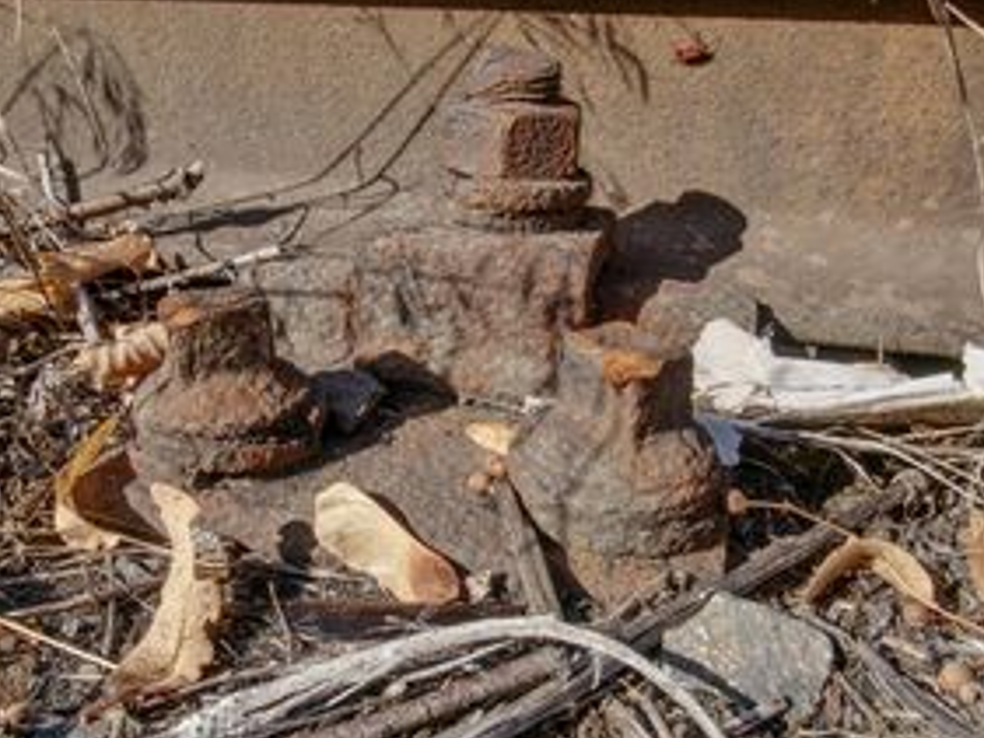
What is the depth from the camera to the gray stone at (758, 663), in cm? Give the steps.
Edges: (662, 635), (823, 695)
True size parallel to the image plane: about 4.0 cm
Size in pixels = sqrt((823 - 662)^2 + (695 - 635)^2) = 172 px
Focal length: about 1180 px
Depth = focal length * true size / size in pixels = 1180 * 4.0 / 172 = 27.4 cm
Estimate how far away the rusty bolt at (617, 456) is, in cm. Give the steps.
Edges: (617, 322), (617, 557)
True size parallel to the image plane: about 5.7 cm
Size in pixels = 557 - 322 = 235 px
Depth = focal length * true size / size in pixels = 1180 * 5.7 / 235 = 28.6 cm
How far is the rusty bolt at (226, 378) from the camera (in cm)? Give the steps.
Edges: (129, 413), (325, 412)
True size parallel to the image plane: about 5.1 cm
Size in pixels = sqrt((325 - 129)^2 + (413 - 412)^2) = 196 px
Depth = focal length * true size / size in pixels = 1180 * 5.1 / 196 = 30.7 cm
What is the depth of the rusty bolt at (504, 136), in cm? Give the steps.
Edges: (444, 139), (581, 139)
True size parallel to the image plane: about 4.0 cm
Size in pixels = 581 - 444 = 137 px
Depth = focal length * true size / size in pixels = 1180 * 4.0 / 137 = 34.5 cm
